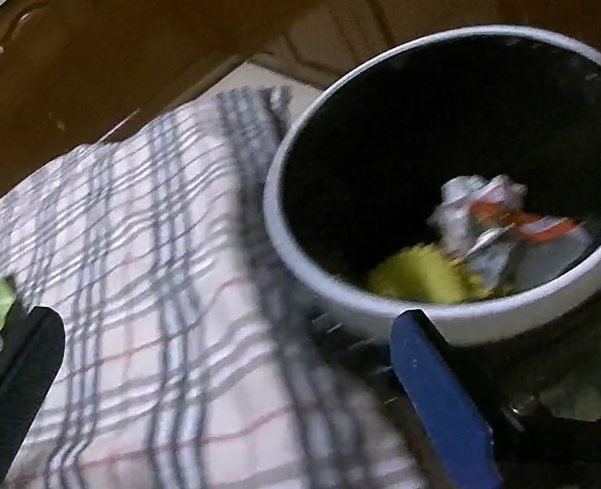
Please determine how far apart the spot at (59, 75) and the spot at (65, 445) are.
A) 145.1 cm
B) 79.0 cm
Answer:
A
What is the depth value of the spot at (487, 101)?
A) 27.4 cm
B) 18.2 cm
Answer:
A
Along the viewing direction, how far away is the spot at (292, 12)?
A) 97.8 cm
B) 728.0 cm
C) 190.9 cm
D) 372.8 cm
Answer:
A
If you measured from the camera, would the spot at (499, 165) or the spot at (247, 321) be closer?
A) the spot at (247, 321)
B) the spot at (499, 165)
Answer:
A
